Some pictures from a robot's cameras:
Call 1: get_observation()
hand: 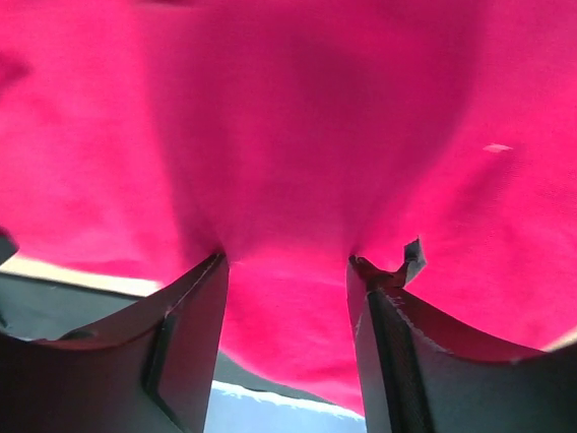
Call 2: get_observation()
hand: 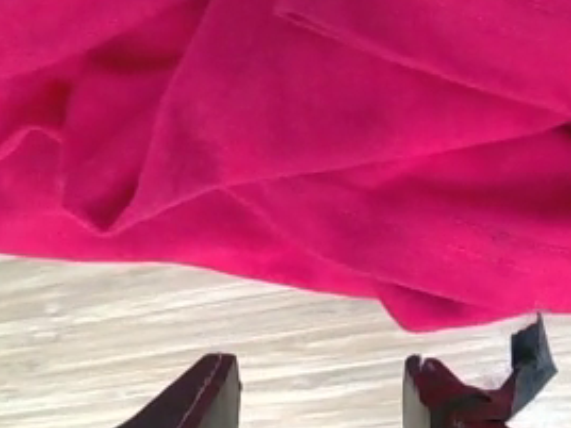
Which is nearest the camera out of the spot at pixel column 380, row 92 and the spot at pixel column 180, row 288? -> the spot at pixel column 380, row 92
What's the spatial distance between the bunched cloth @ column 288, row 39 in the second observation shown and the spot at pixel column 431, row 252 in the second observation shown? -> 6.3 cm
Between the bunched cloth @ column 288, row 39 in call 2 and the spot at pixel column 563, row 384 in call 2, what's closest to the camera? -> the bunched cloth @ column 288, row 39 in call 2
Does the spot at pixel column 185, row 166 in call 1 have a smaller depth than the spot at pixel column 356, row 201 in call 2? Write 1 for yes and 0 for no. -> 1
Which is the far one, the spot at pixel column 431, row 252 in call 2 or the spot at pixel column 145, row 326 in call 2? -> the spot at pixel column 145, row 326 in call 2
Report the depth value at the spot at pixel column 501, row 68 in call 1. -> 11.7 cm
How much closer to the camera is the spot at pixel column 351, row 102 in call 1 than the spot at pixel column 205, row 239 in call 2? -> 11.1 cm
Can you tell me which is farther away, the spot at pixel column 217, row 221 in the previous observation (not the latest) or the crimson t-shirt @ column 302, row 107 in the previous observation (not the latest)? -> the spot at pixel column 217, row 221 in the previous observation (not the latest)
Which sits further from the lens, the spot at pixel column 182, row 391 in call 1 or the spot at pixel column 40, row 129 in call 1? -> the spot at pixel column 40, row 129 in call 1
